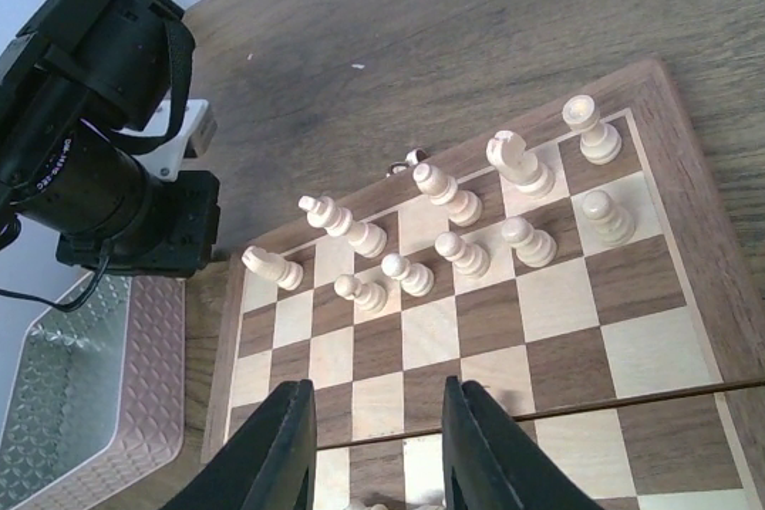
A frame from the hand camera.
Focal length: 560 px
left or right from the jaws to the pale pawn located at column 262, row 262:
left
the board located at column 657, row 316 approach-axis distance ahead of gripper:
9.4 centimeters
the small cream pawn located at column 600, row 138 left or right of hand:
right
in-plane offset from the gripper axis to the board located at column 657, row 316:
right by 10.1 centimeters; down by 4.5 centimeters
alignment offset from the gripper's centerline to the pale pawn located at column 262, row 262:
left by 6.4 centimeters; down by 8.4 centimeters
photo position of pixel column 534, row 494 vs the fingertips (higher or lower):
lower
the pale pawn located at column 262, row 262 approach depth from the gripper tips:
19.9 centimeters
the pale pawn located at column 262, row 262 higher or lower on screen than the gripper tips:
higher
